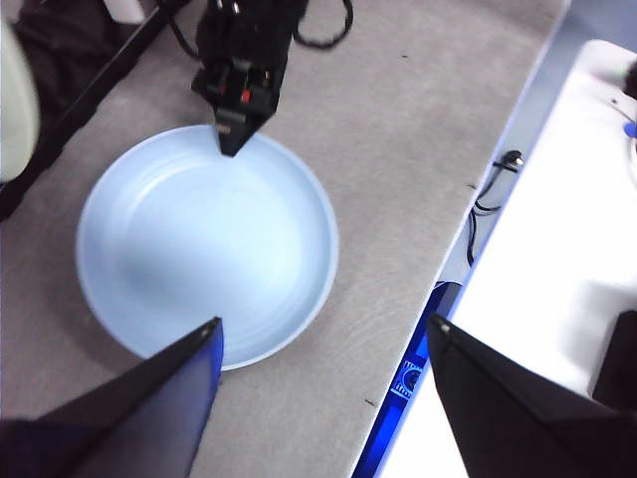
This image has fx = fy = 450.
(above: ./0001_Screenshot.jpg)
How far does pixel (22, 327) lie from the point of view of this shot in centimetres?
36.0 cm
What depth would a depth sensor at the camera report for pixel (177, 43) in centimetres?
46.5 cm
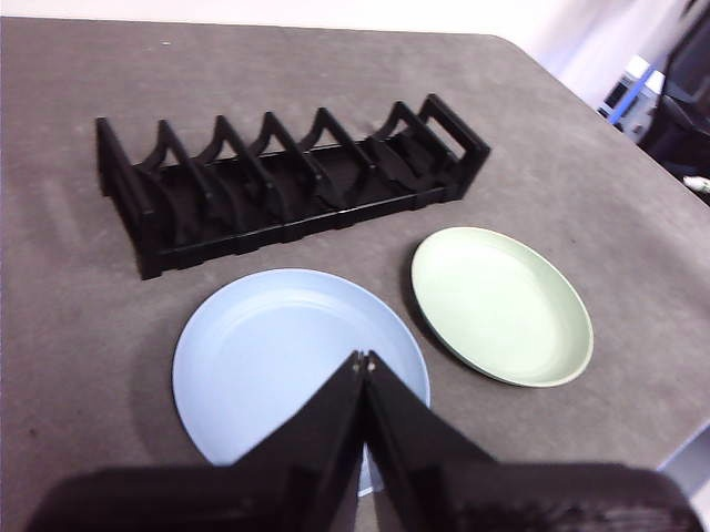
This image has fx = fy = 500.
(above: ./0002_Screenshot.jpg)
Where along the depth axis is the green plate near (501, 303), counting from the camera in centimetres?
54.1 cm
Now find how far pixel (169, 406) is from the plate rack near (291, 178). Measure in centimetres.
25.9 cm
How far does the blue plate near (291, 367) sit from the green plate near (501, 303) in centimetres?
24.7 cm
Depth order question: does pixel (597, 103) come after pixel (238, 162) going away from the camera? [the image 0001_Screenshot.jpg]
yes
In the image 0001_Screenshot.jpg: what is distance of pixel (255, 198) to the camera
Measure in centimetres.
40.0 cm
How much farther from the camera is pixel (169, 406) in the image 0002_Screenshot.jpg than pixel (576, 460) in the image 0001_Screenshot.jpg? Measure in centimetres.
29.9 cm
